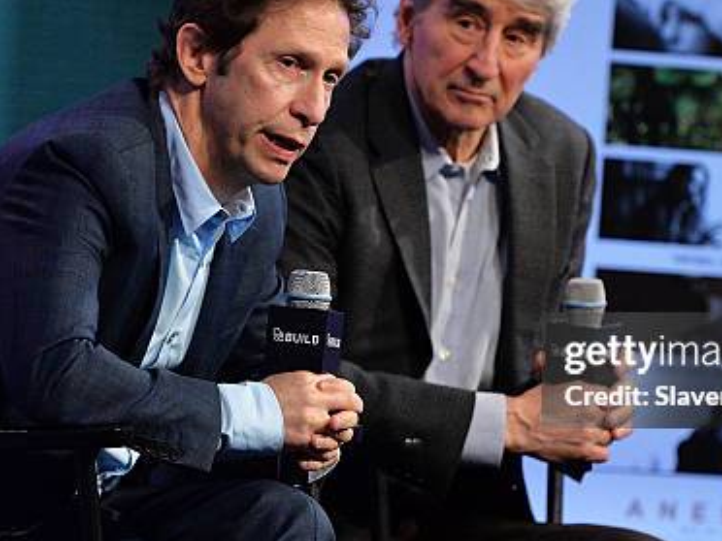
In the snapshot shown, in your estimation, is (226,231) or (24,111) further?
(24,111)

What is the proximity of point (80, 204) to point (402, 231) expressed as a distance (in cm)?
146

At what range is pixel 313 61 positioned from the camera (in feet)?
16.5

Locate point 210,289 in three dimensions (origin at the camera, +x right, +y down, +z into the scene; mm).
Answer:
(-232, 30, 5044)

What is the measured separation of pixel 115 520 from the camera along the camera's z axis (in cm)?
485

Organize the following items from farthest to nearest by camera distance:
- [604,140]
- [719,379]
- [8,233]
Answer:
1. [604,140]
2. [719,379]
3. [8,233]

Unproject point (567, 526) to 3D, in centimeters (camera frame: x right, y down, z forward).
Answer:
(38, 47, 600)

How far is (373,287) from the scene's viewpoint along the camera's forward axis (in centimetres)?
596

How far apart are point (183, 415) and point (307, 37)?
728mm

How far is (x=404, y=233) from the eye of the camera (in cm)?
599

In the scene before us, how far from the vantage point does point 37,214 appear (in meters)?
4.61

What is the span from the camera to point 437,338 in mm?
6063

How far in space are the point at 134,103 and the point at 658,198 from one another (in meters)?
3.35

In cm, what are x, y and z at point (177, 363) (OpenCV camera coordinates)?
(-28, 14, 508)

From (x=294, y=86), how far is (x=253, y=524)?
0.73 meters

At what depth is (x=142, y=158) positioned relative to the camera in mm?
4744

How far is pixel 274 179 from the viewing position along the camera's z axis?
197 inches

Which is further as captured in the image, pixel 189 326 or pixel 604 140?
pixel 604 140

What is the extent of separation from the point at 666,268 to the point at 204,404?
3582mm

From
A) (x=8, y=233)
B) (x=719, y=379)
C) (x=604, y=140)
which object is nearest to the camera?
(x=8, y=233)

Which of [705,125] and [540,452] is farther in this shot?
[705,125]

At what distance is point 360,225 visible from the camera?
596cm

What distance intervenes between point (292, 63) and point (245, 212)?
0.25 metres
